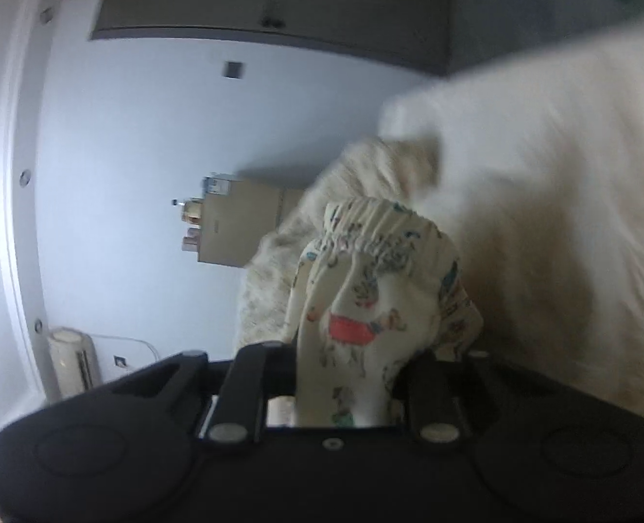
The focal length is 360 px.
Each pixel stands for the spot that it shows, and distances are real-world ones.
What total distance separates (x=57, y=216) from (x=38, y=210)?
0.610ft

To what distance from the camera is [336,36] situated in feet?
5.636

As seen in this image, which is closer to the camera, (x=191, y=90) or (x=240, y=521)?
(x=240, y=521)

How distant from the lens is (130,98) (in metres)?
1.751

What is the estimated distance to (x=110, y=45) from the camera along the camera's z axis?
1.632m

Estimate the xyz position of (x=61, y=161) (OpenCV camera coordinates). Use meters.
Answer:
(-1.667, -0.622, 1.812)

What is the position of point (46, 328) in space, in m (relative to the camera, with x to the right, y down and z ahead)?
(-2.087, 0.519, 2.124)

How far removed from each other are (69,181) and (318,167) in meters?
1.587

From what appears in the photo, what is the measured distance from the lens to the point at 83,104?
5.655 feet

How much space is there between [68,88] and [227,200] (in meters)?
1.472

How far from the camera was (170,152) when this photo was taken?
6.104ft

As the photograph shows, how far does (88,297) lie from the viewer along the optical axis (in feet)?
6.855

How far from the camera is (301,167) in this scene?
1902 mm

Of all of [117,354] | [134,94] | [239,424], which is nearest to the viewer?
[239,424]

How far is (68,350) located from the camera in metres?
2.100

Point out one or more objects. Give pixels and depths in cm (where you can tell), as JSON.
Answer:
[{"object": "wall", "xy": [152, 121], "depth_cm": 180.2}, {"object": "printed garment", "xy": [361, 295]}, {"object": "cardboard box", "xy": [244, 223], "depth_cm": 150.6}, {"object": "gathered elastic band", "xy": [371, 228]}]

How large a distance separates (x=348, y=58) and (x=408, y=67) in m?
0.340

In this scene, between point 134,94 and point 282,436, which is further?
point 134,94
